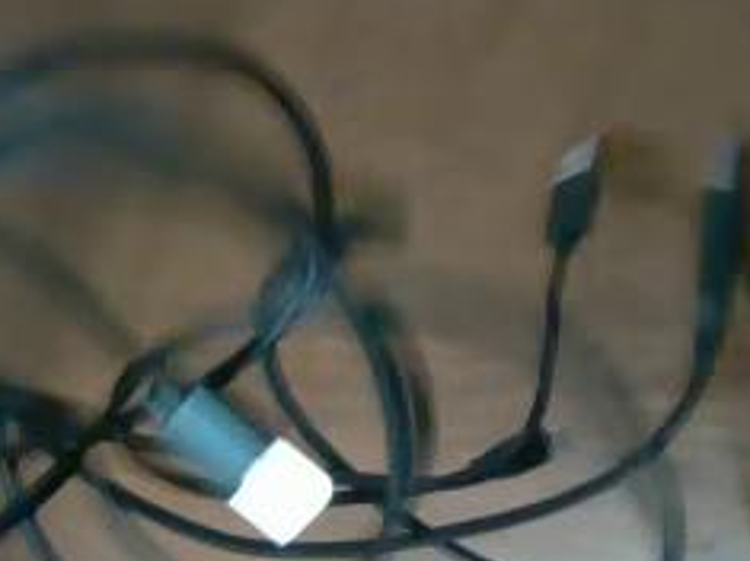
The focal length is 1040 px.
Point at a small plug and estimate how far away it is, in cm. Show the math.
Position in the image: (572, 199)
Opposite edges: (565, 254), (584, 141)
Apparent size = √((584 − 565)² + (254 − 141)²) = 115 px
Actual size ≈ 3.1 cm
Depth = focal length × actual size ÷ apparent size = 1040 × 3.1 ÷ 115 = 28.0 cm
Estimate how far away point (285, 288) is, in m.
0.406
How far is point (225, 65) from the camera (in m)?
0.437
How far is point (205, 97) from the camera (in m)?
0.454
